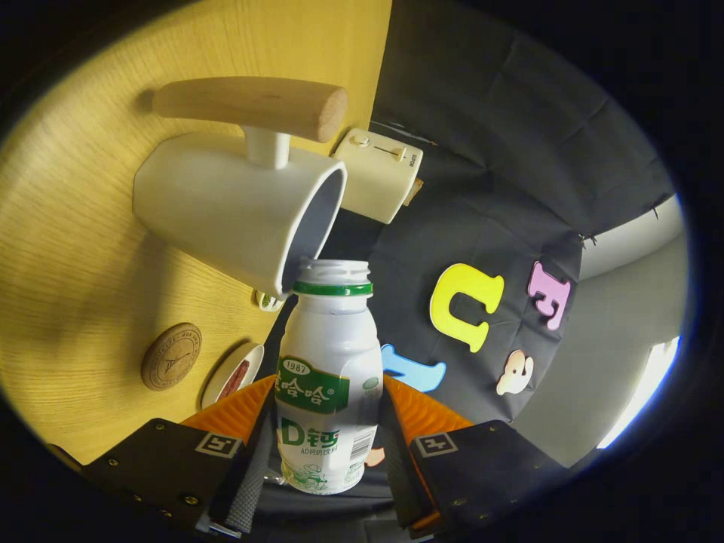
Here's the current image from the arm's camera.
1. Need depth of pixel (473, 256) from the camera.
roughly 82.0cm
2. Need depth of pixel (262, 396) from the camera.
roughly 10.6cm
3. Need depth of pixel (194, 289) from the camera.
roughly 22.9cm
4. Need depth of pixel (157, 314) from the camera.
roughly 17.3cm
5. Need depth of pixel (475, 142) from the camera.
roughly 76.1cm
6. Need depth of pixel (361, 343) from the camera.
roughly 10.5cm
